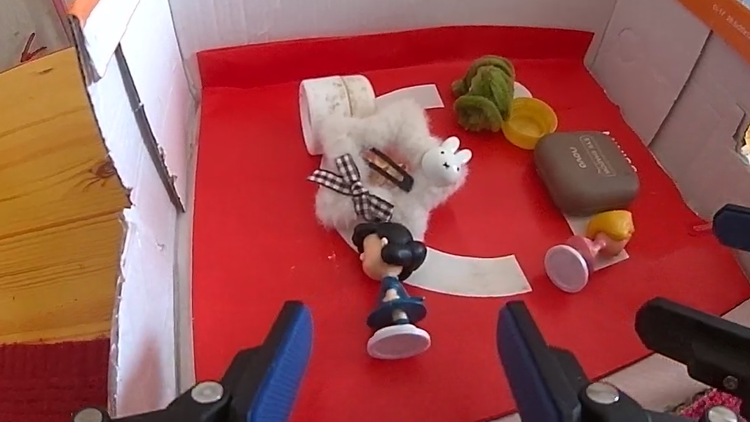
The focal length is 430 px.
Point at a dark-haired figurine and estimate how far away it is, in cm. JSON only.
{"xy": [393, 284], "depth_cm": 14.8}
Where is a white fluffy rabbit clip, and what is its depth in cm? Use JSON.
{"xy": [390, 172], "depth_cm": 17.5}
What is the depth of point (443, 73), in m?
0.258
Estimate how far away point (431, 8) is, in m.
0.234
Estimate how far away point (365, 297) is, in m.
0.163
